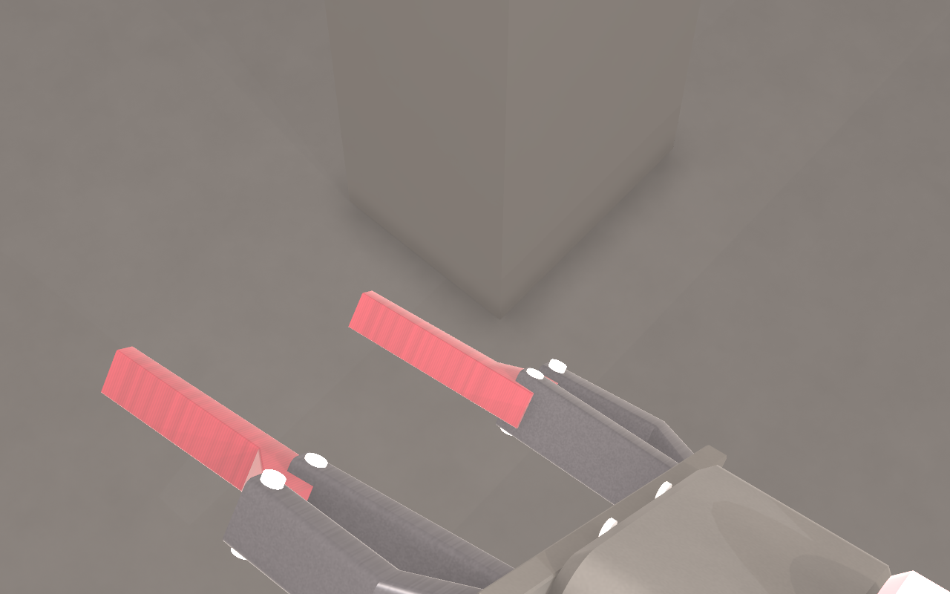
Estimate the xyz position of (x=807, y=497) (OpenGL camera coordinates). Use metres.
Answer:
(0.301, -0.182, -1.507)

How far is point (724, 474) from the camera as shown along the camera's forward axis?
1.240 feet

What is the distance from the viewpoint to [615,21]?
1348mm

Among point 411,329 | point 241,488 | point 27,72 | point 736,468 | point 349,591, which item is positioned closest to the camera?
point 349,591

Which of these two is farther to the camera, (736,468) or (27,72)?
(27,72)

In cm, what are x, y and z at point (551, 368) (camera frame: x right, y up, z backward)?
(2.0, -1.8, -42.6)

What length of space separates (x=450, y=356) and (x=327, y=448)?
112.7cm

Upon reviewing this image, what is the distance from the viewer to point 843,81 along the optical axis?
1.728m

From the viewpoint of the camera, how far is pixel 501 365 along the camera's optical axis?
16.51 inches

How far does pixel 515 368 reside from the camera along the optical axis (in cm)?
42.2

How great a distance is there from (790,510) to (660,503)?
1.68 inches

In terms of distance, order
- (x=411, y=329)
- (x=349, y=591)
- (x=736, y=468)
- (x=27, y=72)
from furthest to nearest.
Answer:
(x=27, y=72), (x=736, y=468), (x=411, y=329), (x=349, y=591)

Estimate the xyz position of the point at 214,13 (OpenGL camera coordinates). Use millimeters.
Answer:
(-277, 301, -1770)

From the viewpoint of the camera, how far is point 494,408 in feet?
1.360

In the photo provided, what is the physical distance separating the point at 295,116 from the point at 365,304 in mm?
1303

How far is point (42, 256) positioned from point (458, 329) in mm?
415

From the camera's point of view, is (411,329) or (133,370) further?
(411,329)

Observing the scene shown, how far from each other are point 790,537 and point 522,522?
1.148 m

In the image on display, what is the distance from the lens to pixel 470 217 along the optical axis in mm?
1473

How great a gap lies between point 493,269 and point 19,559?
0.496 meters

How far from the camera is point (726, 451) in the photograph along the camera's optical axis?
1529mm

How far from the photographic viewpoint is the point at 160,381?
0.332 meters
